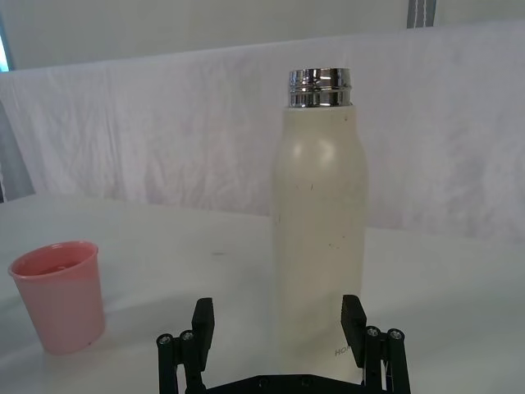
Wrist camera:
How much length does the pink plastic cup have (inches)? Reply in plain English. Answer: It measures roughly 3.9 inches.
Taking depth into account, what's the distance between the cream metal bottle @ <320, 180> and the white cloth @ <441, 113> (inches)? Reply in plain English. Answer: Around 15.9 inches, point to point.
